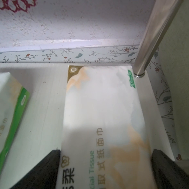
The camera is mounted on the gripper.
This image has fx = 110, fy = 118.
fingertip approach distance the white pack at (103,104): 0.035 meters
